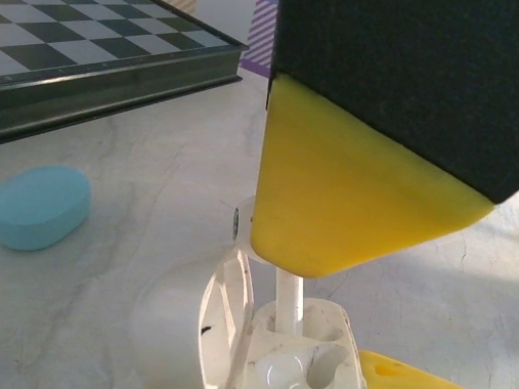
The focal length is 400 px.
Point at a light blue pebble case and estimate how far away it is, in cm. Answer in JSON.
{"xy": [37, 207], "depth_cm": 22.3}
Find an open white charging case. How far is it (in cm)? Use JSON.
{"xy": [303, 382], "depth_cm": 6.5}
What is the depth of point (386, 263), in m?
0.322
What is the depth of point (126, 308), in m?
0.219
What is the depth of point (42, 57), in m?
0.316
